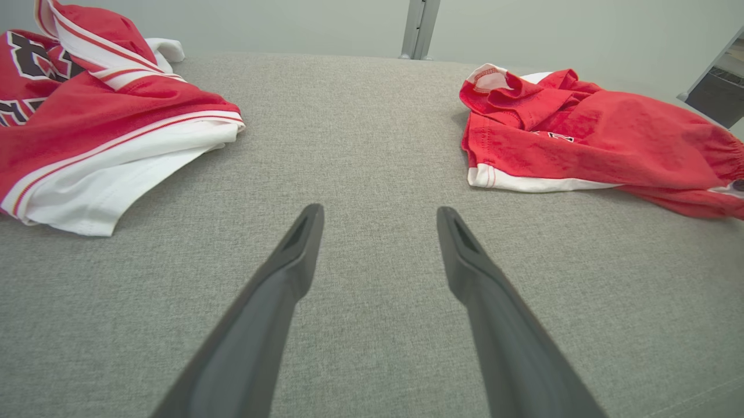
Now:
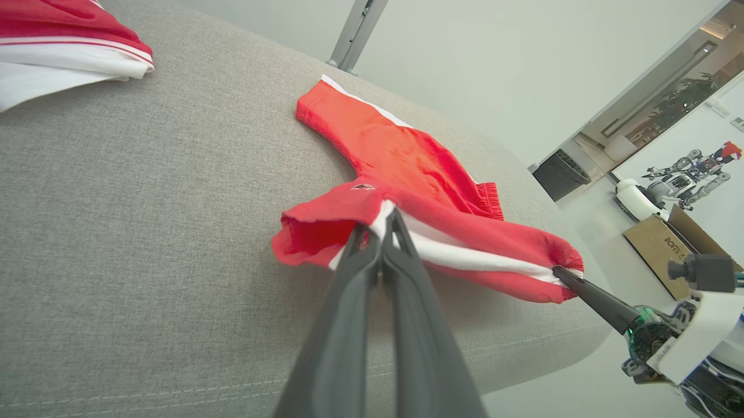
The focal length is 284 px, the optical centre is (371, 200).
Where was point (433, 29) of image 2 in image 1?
out of view
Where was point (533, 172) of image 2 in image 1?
[686, 101]
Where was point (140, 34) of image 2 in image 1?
[226, 94]
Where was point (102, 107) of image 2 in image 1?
[207, 182]
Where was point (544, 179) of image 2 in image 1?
[703, 107]
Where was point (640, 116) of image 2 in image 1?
out of view
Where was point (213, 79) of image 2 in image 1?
[301, 117]
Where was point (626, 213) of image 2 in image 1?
out of view
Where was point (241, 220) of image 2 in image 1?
[371, 277]
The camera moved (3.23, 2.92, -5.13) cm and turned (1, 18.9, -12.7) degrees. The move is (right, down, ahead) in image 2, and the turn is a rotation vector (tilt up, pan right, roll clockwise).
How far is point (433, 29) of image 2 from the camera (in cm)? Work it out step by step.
Match in image 1: out of view, so can't triangulate
Depth by eye ≈ 82.3 cm
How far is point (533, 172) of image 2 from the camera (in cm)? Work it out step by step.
Match in image 1: (686, 101)
Lens distortion: too large to triangulate
Depth by eye ≈ 134.5 cm
